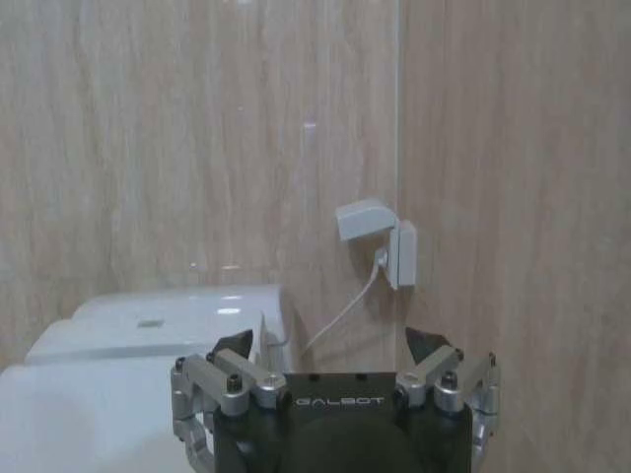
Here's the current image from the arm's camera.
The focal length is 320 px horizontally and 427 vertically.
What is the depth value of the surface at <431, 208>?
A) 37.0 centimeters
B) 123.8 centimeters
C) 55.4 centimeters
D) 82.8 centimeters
C)
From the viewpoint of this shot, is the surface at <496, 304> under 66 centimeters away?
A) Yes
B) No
A)
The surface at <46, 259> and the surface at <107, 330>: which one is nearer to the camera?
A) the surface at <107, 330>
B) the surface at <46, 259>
A)
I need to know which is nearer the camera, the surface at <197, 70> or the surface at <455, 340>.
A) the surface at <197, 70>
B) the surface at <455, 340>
B)
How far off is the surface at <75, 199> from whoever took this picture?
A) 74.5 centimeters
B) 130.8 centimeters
A)
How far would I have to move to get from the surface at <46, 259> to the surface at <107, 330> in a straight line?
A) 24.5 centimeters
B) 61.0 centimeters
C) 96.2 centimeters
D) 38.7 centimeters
D)
